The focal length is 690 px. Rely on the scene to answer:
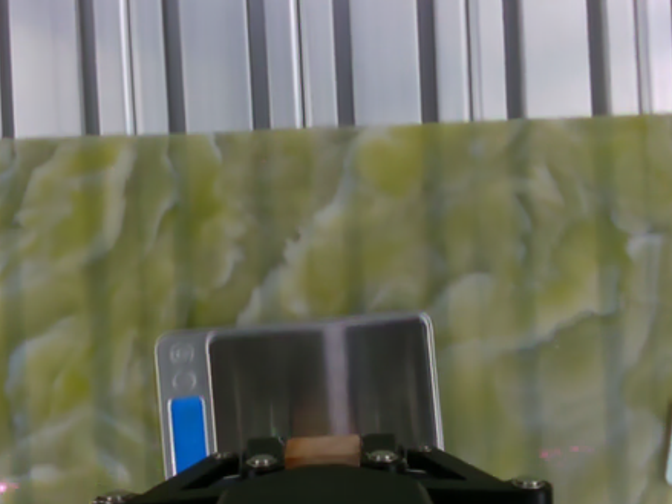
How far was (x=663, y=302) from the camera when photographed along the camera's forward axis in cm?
33.2

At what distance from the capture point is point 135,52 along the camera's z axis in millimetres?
332

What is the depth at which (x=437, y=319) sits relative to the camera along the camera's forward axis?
0.329 meters

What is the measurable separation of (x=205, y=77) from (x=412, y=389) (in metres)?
0.176

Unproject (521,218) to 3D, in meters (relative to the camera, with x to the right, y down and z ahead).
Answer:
(0.088, -0.016, 0.331)

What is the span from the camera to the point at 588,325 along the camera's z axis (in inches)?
13.01

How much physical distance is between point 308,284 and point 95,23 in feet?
0.524

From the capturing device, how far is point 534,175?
332mm

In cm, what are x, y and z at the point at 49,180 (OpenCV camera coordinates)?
(-13.5, -3.4, 32.8)

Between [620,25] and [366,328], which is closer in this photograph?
[366,328]

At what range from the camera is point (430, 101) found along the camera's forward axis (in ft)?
1.093

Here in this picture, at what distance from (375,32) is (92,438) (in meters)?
0.235

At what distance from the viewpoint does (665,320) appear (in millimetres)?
331

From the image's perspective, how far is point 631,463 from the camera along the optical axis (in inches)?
12.97

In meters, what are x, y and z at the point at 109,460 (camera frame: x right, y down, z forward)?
(-0.107, 0.099, 0.325)

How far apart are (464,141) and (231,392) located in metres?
0.161

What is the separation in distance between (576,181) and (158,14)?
8.42 inches

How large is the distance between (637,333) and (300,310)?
0.161 metres

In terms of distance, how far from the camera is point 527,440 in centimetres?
32.9
